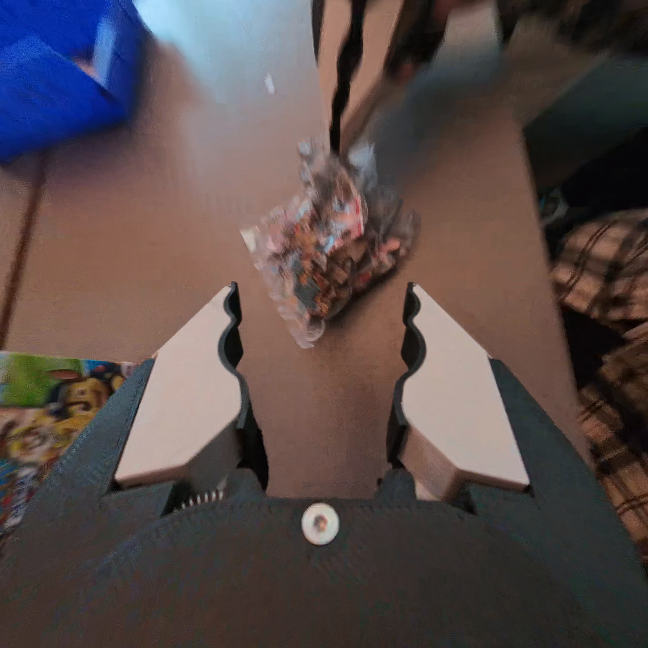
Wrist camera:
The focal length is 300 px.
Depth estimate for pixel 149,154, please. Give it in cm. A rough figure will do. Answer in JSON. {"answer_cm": 37}
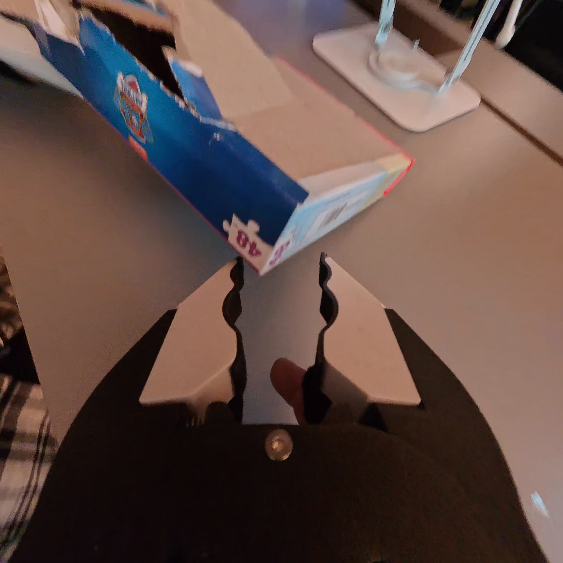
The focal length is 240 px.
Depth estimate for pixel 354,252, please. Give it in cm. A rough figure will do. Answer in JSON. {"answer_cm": 22}
